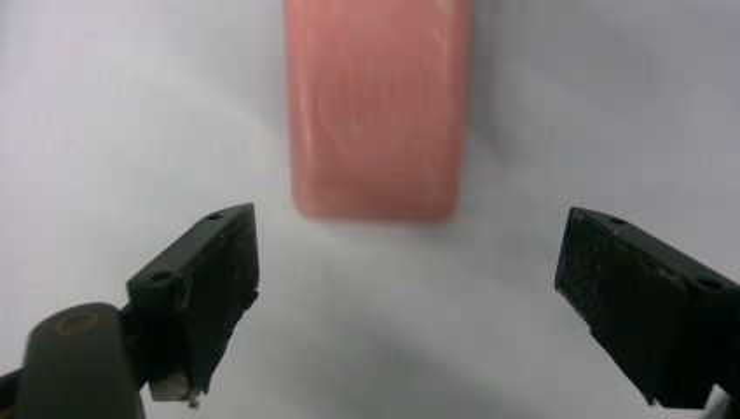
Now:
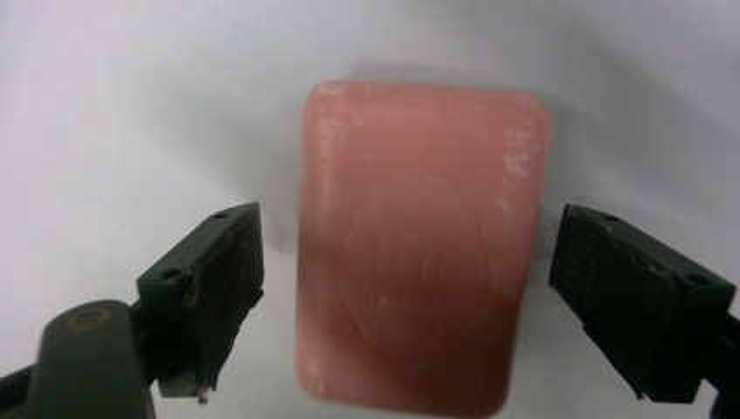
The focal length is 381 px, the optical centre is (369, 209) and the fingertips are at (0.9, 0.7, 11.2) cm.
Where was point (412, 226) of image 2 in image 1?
[369, 60]
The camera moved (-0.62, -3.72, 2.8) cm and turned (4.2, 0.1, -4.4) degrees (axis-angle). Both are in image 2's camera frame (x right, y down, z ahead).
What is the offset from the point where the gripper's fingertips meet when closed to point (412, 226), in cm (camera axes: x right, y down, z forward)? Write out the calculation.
Same point in image 1: (369, 60)
Lens distortion: small
Corrected for the turn = (369, 60) rotated by (-4.2, -0.1, 4.4) degrees = (378, 92)
Disparity in y = 92 − 226 = -134 px
Pixels from centre = 92 − 209 = -117 px
Depth = (focal length × move down − pixels from centre × move ahead) / disparity = (381 × (-3.72) − (-117) × 2.8) / (-134) = (-1417.32 − (-327.6)) / (-134) = -1089.72 / (-134) = 8.1 cm
Right of the camera = (x − centre x) × depth / focal length = (412 − 369) × 8.1 / 381 = 0.9 cm
Down from the camera = (y − centre y) × depth / focal length = (226 − 209) × 8.1 / 381 = 0.4 cm
From the fingertips = (right, down, depth) − fingertips = (0.9, 0.4, 8.1) − (0.9, 0.7, 11.2) = (0.0, -0.3, -3.1) cm
Is that point where the fingertips would close? maybe
